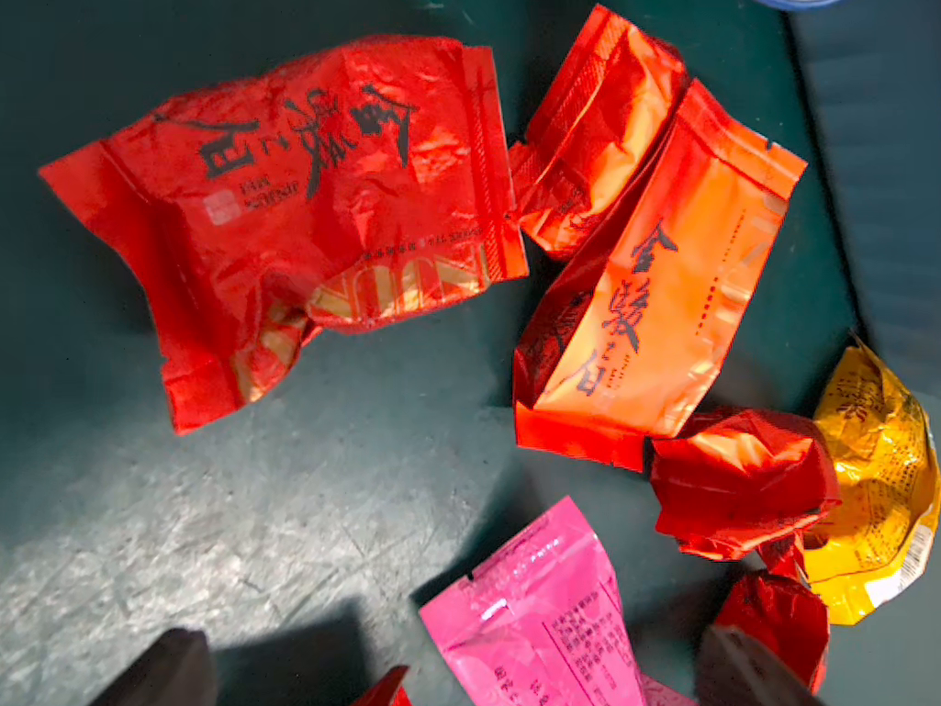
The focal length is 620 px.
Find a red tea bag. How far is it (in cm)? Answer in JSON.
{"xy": [304, 202], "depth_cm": 11.8}
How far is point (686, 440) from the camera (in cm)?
19.0
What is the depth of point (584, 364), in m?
0.16
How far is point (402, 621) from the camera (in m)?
0.17
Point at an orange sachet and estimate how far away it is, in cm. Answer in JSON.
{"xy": [628, 335], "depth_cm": 16.4}
